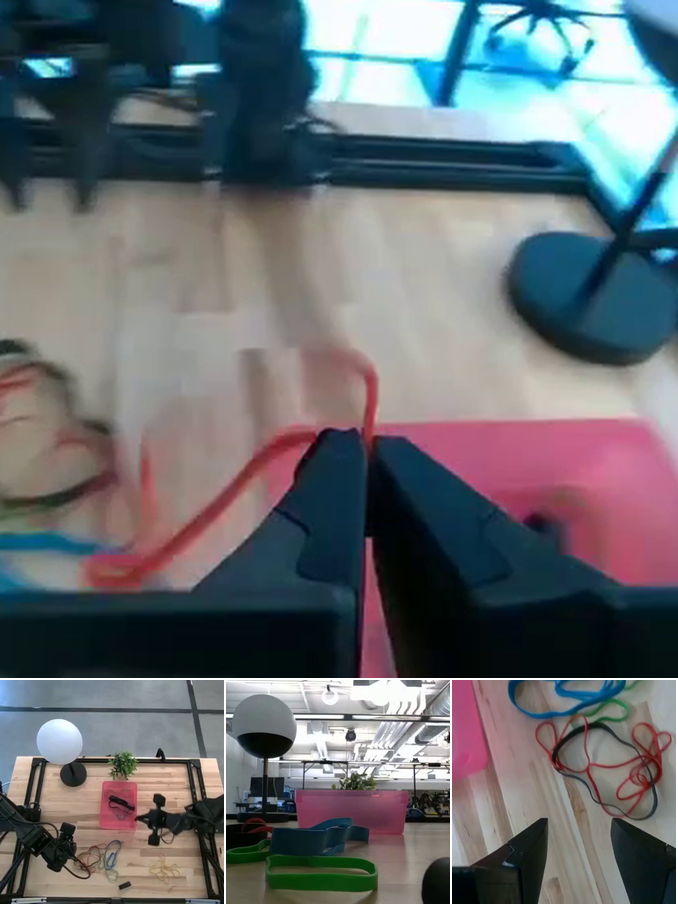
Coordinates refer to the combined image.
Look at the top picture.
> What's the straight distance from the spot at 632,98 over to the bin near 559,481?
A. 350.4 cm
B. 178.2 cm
A.
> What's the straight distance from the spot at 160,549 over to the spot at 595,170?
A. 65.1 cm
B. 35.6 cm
A.
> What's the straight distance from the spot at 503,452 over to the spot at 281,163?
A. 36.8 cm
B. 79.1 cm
A.
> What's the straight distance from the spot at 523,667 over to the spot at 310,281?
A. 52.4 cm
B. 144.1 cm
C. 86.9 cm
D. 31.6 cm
A.
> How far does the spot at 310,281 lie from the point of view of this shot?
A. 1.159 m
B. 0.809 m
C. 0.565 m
C.
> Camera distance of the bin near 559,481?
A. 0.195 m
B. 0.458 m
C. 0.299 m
B.
